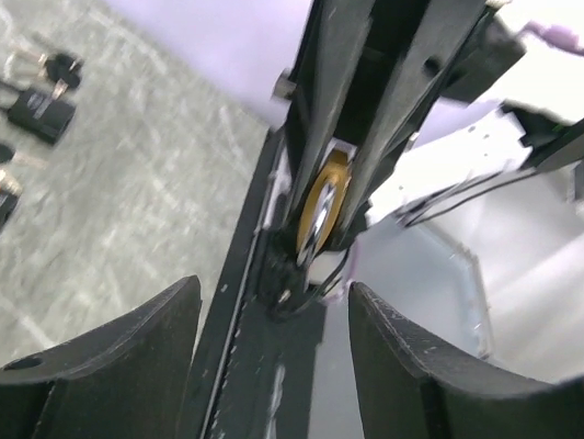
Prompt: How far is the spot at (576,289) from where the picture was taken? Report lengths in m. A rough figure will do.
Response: 1.15 m

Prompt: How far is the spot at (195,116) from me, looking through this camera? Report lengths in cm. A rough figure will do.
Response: 64 cm

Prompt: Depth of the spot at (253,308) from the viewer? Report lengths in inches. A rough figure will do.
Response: 20 in

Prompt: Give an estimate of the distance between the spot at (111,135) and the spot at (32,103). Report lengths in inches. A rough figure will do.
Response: 4 in

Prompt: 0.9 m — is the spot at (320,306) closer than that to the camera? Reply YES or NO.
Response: YES

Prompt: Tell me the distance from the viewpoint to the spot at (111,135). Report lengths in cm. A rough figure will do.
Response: 52 cm

